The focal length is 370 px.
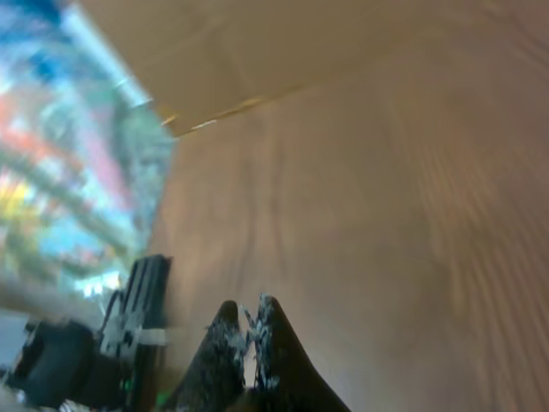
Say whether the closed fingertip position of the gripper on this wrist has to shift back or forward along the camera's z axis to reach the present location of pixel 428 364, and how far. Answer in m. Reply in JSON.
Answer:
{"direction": "forward", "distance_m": 0.271}

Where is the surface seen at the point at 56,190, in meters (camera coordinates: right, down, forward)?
(-0.652, -0.046, 1.051)

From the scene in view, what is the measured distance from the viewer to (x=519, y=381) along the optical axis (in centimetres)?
33.1

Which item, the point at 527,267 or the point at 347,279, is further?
the point at 347,279

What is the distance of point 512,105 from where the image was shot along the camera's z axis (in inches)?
20.21

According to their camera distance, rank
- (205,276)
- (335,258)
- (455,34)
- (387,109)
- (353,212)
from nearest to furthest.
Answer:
(335,258) → (353,212) → (205,276) → (387,109) → (455,34)

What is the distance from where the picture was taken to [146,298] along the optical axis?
54.6 centimetres

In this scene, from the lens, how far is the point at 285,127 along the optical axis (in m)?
0.70

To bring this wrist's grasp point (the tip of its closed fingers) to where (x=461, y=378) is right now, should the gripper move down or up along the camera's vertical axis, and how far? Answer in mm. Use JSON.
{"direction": "down", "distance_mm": 120}

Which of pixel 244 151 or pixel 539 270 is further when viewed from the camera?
pixel 244 151

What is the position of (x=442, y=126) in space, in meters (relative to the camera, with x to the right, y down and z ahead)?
(0.234, -0.112, 0.544)

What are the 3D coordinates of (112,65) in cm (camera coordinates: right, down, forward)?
(-34.4, -29.8, 75.6)

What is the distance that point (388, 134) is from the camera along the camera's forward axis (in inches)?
22.75

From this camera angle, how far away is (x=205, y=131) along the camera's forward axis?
832 mm

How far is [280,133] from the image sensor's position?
0.70 meters

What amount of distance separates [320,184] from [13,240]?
1.24 m

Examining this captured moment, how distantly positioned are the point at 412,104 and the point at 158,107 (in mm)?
535

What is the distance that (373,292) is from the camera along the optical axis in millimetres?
432

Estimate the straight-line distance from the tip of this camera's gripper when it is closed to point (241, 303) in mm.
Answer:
416

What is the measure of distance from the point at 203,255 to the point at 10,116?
0.68 meters

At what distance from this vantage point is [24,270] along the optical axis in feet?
4.64

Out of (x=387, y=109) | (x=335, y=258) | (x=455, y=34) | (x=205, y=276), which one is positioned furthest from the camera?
(x=455, y=34)

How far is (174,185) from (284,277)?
0.36m

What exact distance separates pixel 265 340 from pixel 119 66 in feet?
2.69

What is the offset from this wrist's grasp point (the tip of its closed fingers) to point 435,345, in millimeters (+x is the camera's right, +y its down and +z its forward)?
(164, 100, 279)

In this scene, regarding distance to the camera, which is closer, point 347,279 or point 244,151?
point 347,279

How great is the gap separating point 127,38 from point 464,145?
0.63 meters
